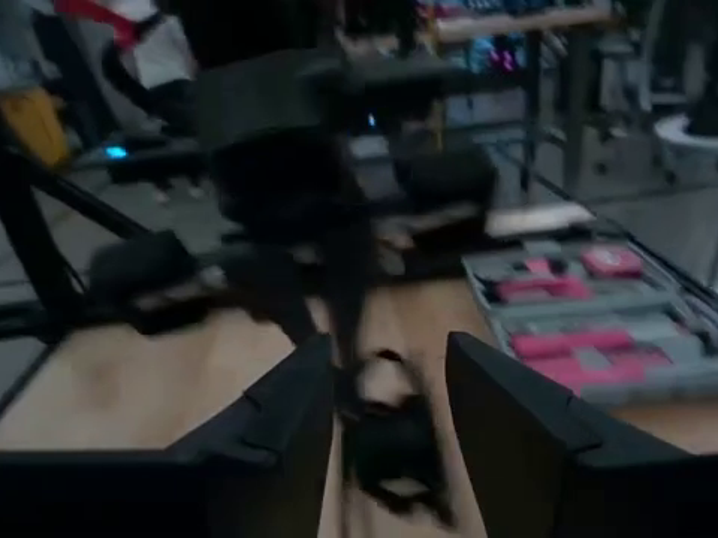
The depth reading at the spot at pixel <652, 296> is 494 mm.
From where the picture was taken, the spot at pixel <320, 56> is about 190 mm away.
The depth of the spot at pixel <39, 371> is 541 mm.
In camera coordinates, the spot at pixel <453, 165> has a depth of 216 mm.
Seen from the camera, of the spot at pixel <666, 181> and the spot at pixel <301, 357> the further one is the spot at pixel <666, 181>.
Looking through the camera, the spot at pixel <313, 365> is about 86 mm away.
